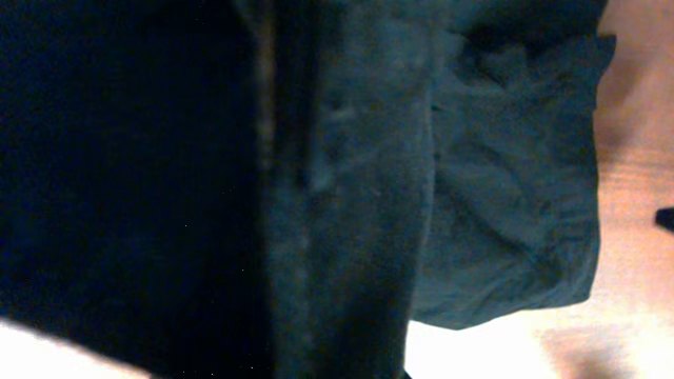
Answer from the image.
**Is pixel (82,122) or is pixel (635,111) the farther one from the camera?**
Pixel (635,111) is farther.

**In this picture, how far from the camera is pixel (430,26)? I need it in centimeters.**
Depth: 29.1 cm.

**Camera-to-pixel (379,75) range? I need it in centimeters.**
Somewhere near 27.9 cm.

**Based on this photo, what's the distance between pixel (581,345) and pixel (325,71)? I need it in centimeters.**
Best guess: 43.0 cm.

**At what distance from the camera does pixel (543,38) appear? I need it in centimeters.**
31.5 cm or so.

